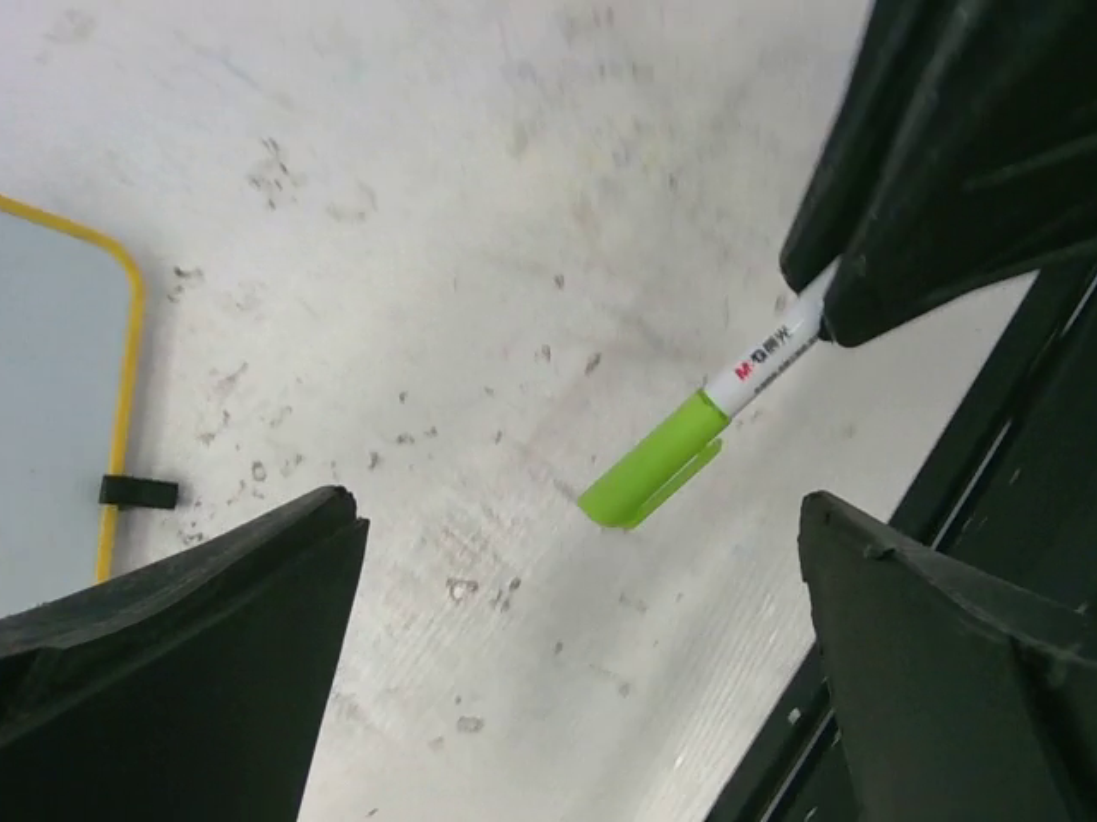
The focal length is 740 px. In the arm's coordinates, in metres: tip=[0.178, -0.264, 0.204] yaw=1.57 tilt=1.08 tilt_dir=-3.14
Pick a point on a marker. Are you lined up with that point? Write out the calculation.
Marker: pixel (677, 446)
Where the gripper would land if lowered straight down: (580, 514)
Offset right in the picture ~ 0.023 m
Offset up in the picture ~ 0.016 m
Picture right, in the arm's axes = (cos(yaw), sin(yaw)) = (cos(1.57), sin(1.57)) = (0.001, 1.000)
Picture up, in the arm's axes = (-sin(yaw), cos(yaw)) = (-1.000, 0.001)
Move = offset right * picture right + offset up * picture up = 0.023 * (0.001, 1.000) + 0.016 * (-1.000, 0.001) = (-0.016, 0.023) m
Target = tip + move = (0.178, -0.264) + (-0.016, 0.023) = (0.162, -0.241) m
Distance to move = sqrt((-0.016)**2 + 0.023**2) = 0.028 m
Lined up (within 0.02 m)? 0.028 >= 0.02, so no
